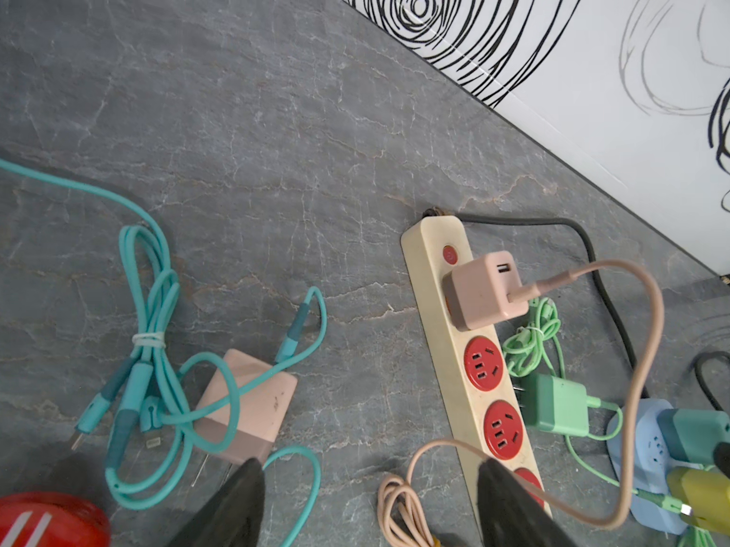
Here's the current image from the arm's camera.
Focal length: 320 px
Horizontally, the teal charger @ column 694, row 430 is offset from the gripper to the right.
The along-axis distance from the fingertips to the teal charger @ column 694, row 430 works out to 14.4 cm.
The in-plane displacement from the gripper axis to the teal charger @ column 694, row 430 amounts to 29.8 cm to the right and 15.4 cm down.
